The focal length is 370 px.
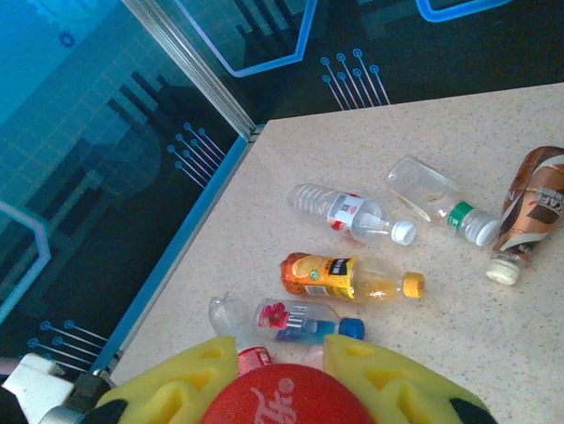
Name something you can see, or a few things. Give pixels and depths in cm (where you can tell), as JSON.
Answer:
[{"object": "red-label bottle", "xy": [283, 410], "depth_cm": 5.7}, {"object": "green-capped clear bottle", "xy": [441, 201]}, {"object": "white-capped clear bottle", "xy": [348, 210]}, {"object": "brown bottle", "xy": [534, 210], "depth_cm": 40.1}, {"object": "pink-label bottle", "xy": [287, 317], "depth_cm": 49.1}, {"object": "orange juice bottle", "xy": [348, 275], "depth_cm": 47.1}]

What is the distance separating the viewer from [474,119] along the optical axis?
23.17 inches

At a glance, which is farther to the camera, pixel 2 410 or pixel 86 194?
pixel 86 194

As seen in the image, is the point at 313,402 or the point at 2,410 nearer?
the point at 313,402

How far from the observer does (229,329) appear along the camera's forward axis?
1.982ft

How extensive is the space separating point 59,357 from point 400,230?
2.377 ft

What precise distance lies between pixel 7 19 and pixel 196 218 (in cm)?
53.0

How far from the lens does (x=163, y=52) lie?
850 mm

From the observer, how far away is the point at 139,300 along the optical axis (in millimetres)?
839

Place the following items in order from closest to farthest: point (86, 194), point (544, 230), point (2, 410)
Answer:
point (2, 410), point (544, 230), point (86, 194)

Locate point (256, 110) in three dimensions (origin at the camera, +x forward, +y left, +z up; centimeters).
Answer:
(96.2, 6.6, 26.8)

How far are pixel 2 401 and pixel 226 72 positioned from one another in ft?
2.688

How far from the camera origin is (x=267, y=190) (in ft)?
2.586

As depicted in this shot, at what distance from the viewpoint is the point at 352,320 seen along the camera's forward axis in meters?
0.455

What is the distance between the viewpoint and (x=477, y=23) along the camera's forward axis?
20.78 inches

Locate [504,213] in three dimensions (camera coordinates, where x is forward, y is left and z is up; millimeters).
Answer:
(429, -263, -2)

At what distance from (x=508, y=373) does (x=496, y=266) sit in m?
0.112

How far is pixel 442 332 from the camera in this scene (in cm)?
42.6
